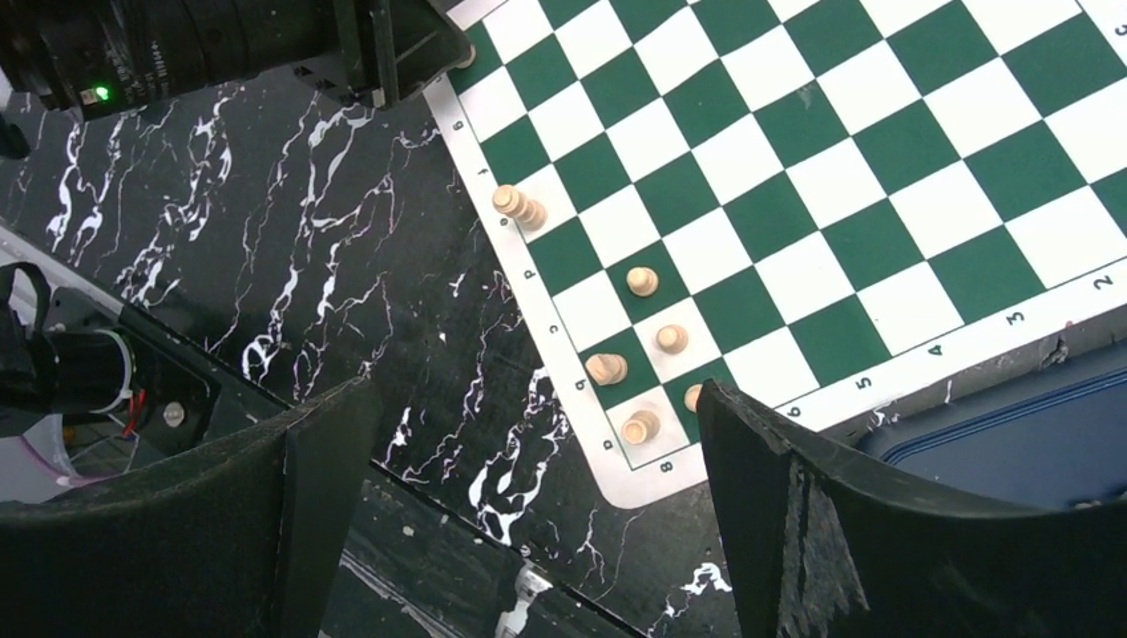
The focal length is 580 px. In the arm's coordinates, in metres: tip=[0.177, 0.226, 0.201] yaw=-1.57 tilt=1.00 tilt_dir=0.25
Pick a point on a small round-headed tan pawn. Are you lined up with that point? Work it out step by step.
Small round-headed tan pawn: pixel (639, 428)
Spot straight below the gripper: (663, 380)
Error right in the picture ≈ -0.010 m
Error up in the picture ≈ -0.025 m
Picture right, in the arm's axes = (cos(yaw), sin(yaw)) = (cos(-1.57), sin(-1.57)) = (0.001, -1.000)
Picture up, in the arm's axes = (-sin(yaw), cos(yaw)) = (1.000, 0.001)
Move = error right × picture right + error up × picture up = -0.010 × (0.001, -1.000) + (-0.025) × (1.000, 0.001) = (-0.025, 0.010) m
New position = tip + move = (0.177, 0.226) + (-0.025, 0.010) = (0.152, 0.236) m
Distance to move = √((-0.025)² + 0.010²) = 0.027 m
Lined up (within 0.02 m)? 0.027 ≥ 0.02, so no
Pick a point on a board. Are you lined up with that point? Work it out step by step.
Board: pixel (847, 158)
Spot straight below the gripper: (663, 380)
Error right in the picture ≈ 0.098 m
Error up in the picture ≈ 0.115 m
Picture right, in the arm's axes = (cos(yaw), sin(yaw)) = (cos(-1.57), sin(-1.57)) = (0.001, -1.000)
Picture up, in the arm's axes = (-sin(yaw), cos(yaw)) = (1.000, 0.001)
Move = error right × picture right + error up × picture up = 0.098 × (0.001, -1.000) + 0.115 × (1.000, 0.001) = (0.115, -0.098) m
New position = tip + move = (0.177, 0.226) + (0.115, -0.098) = (0.292, 0.128) m
Distance to move = √(0.115² + (-0.098)²) = 0.151 m
Lined up (within 0.02 m)? 0.151 ≥ 0.02, so no
